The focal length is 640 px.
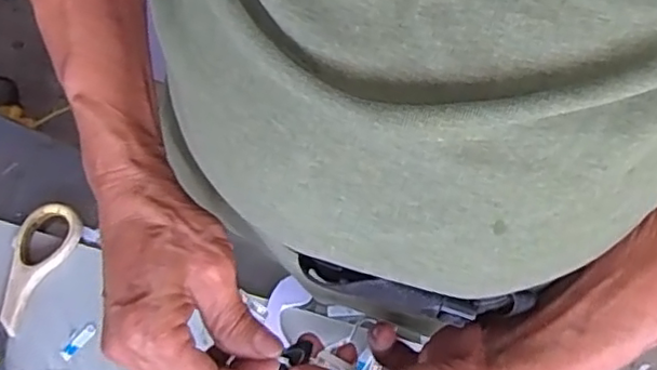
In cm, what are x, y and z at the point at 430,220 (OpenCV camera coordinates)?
(4.2, 1.4, 25.5)

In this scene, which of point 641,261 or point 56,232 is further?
point 56,232

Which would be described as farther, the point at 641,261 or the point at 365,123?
the point at 641,261

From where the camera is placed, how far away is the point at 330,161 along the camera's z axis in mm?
256

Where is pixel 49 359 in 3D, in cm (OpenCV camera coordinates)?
(-18.1, 11.3, 45.0)

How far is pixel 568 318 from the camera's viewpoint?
311 mm

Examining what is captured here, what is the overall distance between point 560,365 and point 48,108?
1290 mm

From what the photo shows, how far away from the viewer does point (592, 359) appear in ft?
0.99

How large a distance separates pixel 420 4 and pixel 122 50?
196 mm

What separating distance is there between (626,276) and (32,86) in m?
1.39

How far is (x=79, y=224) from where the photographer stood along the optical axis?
0.48 metres

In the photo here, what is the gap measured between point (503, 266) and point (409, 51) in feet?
0.34

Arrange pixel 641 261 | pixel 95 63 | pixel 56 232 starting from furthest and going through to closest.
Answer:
pixel 56 232
pixel 95 63
pixel 641 261

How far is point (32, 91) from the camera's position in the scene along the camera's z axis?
4.653 feet

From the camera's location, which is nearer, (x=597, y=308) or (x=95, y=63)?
(x=597, y=308)

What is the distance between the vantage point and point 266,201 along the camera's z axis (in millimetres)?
281

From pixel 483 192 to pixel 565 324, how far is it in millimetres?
110

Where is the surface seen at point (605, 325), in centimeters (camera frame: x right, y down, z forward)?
(13.4, 6.7, 30.3)

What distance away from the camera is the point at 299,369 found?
34.7 centimetres

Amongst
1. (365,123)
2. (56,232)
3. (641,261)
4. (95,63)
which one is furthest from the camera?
(56,232)

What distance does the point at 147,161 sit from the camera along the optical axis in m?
0.35

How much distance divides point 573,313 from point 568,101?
0.455ft

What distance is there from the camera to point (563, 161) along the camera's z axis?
0.784 ft
